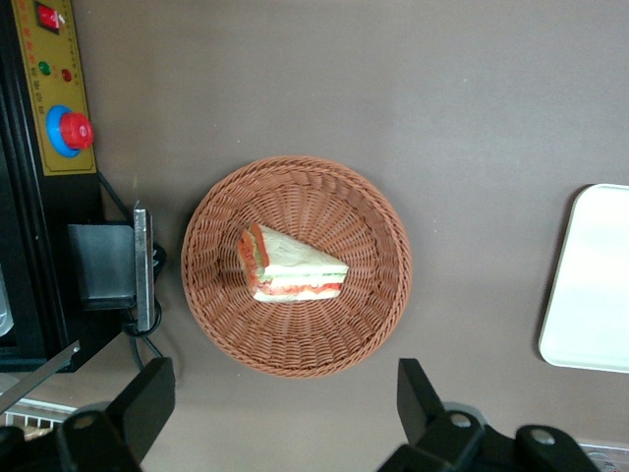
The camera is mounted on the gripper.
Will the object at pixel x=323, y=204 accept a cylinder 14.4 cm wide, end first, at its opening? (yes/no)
yes

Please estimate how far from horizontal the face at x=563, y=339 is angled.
0 degrees

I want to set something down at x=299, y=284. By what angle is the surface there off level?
44 degrees

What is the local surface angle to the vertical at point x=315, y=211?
84 degrees

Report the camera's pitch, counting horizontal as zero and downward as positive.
78 degrees

